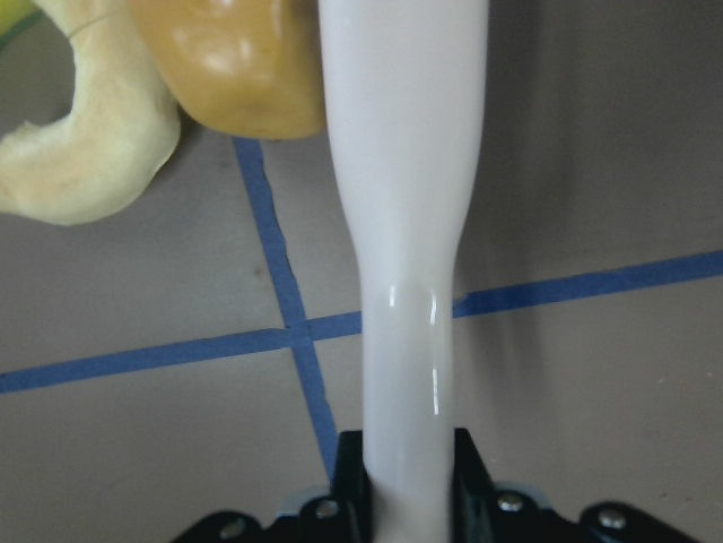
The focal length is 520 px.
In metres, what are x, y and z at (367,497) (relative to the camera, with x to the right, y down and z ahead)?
(0.001, 0.054, 0.128)

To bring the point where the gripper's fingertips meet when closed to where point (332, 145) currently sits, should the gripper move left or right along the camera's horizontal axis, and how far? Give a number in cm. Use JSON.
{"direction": "left", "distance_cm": 2.0}

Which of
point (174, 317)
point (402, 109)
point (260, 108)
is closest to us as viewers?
point (402, 109)

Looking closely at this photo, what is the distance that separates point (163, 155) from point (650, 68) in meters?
0.168

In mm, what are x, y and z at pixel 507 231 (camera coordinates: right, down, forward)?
(55, -16, 199)

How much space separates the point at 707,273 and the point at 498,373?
0.088 metres

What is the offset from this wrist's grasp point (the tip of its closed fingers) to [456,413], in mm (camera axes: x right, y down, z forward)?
(28, 3, 66)

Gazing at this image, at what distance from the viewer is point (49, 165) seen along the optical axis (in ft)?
0.577

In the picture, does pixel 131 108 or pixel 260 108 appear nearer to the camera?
pixel 260 108

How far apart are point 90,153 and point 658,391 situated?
23.3 cm

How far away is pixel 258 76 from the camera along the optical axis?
0.137m

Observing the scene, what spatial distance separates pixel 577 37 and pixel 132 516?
0.943 ft

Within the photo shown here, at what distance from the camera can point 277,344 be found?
22.3cm

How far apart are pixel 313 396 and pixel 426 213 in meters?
0.132

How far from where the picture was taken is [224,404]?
0.235 meters

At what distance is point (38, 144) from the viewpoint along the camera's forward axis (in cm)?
17.5

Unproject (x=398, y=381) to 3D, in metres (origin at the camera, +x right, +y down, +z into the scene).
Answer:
(0.008, 0.026, 0.126)

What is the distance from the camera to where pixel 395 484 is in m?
0.126

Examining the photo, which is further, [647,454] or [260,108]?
[647,454]

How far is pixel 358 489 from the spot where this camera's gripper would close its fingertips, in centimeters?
3.8

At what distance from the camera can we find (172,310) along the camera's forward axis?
0.222 metres

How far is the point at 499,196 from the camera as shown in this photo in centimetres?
19.5

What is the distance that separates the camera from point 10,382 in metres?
0.241

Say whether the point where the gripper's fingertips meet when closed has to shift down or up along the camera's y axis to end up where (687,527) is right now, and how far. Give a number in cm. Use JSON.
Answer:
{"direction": "down", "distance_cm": 5.8}

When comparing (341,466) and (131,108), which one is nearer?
(341,466)

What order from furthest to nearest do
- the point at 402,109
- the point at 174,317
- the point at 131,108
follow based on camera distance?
the point at 174,317 > the point at 131,108 > the point at 402,109
